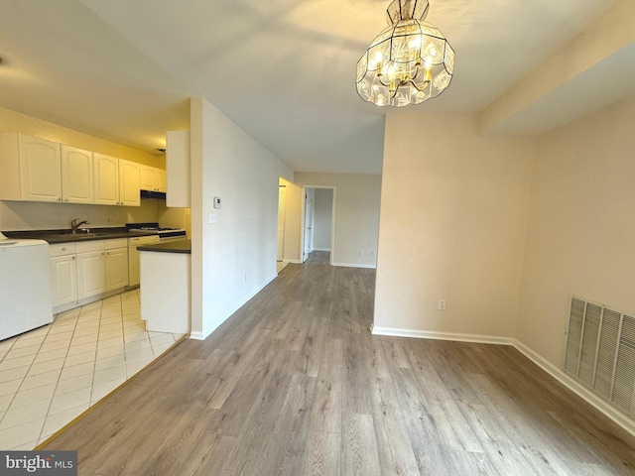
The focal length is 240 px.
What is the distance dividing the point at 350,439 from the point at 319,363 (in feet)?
2.51

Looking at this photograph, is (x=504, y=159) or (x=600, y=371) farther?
(x=504, y=159)

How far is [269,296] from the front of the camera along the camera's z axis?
400 centimetres

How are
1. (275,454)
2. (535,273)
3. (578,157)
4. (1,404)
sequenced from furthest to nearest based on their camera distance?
(535,273), (578,157), (1,404), (275,454)

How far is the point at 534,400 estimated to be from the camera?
1794mm

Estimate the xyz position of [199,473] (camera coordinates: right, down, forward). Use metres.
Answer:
(-0.58, 1.17, 1.19)

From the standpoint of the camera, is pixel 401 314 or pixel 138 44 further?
pixel 401 314

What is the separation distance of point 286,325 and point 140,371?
143 cm

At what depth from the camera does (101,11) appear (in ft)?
4.47

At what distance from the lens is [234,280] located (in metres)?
3.26

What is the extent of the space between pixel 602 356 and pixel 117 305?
16.6ft

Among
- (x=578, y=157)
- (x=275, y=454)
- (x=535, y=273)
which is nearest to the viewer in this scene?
(x=275, y=454)

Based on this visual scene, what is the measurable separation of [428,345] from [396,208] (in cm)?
151

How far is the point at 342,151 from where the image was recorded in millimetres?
4148

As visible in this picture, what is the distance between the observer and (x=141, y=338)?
2.47 metres

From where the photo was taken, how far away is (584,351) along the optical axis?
1.85 meters

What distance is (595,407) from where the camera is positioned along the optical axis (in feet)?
5.68

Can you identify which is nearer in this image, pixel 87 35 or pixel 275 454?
pixel 275 454

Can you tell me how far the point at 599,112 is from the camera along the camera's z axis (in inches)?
72.5

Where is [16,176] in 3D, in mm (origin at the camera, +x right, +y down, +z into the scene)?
(-3440, -708, 2742)

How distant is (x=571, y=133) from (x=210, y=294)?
3.73 m

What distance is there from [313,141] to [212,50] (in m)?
2.11

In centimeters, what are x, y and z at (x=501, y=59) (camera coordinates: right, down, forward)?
(128, -124, 167)
